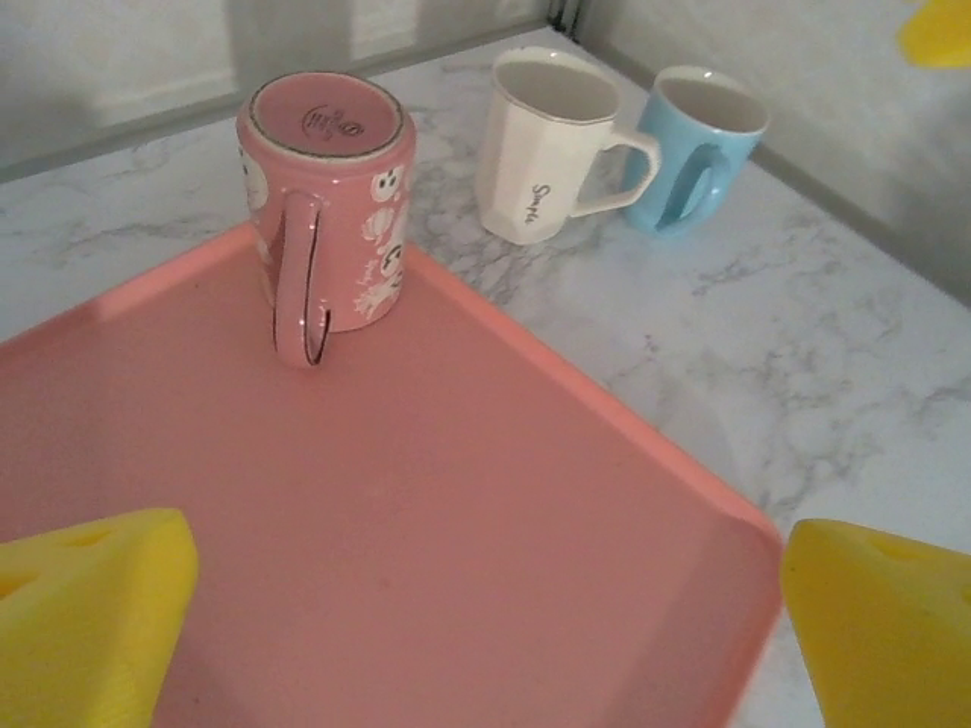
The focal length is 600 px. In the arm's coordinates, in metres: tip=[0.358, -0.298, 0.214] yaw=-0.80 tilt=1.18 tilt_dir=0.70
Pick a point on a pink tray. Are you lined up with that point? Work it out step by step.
Pink tray: at (446, 534)
Where the gripper would land, going straight down: (404, 712)
Error right in the image ~ 0.013 m
Error up in the image ~ 0.079 m
Image right, in the arm's axes = (cos(yaw), sin(yaw)) = (cos(-0.80), sin(-0.80)) = (0.697, -0.717)
Image up, in the arm's axes = (-sin(yaw), cos(yaw)) = (0.717, 0.697)
Move = error right * image right + error up * image up = 0.013 * (0.697, -0.717) + 0.079 * (0.717, 0.697) = (0.066, 0.046) m
Goal = tip + move = (0.358, -0.298) + (0.066, 0.046) = (0.424, -0.252) m
Distance to move = sqrt(0.066**2 + 0.046**2) = 0.080 m
Lined up (within 0.02 m)? 0.080 >= 0.02, so no
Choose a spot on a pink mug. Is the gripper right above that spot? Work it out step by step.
Pink mug: at (325, 137)
Where the gripper would land, going straight down: (404, 712)
Error right in the image ~ -0.068 m
Error up in the image ~ 0.219 m
Image right, in the arm's axes = (cos(yaw), sin(yaw)) = (cos(-0.80), sin(-0.80)) = (0.697, -0.717)
Image up, in the arm's axes = (-sin(yaw), cos(yaw)) = (0.717, 0.697)
Move = error right * image right + error up * image up = -0.068 * (0.697, -0.717) + 0.219 * (0.717, 0.697) = (0.110, 0.201) m
Goal = tip + move = (0.358, -0.298) + (0.110, 0.201) = (0.468, -0.097) m
Distance to move = sqrt(0.110**2 + 0.201**2) = 0.229 m
Lined up (within 0.02 m)? 0.229 >= 0.02, so no
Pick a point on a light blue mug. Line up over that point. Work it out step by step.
Light blue mug: at (692, 175)
Where the gripper would land, going straight down: (404, 712)
Error right in the image ~ 0.159 m
Error up in the image ~ 0.316 m
Image right, in the arm's axes = (cos(yaw), sin(yaw)) = (cos(-0.80), sin(-0.80)) = (0.697, -0.717)
Image up, in the arm's axes = (-sin(yaw), cos(yaw)) = (0.717, 0.697)
Move = error right * image right + error up * image up = 0.159 * (0.697, -0.717) + 0.316 * (0.717, 0.697) = (0.337, 0.106) m
Goal = tip + move = (0.358, -0.298) + (0.337, 0.106) = (0.695, -0.192) m
Distance to move = sqrt(0.337**2 + 0.106**2) = 0.353 m
Lined up already (within 0.02 m)? 0.353 >= 0.02, so no
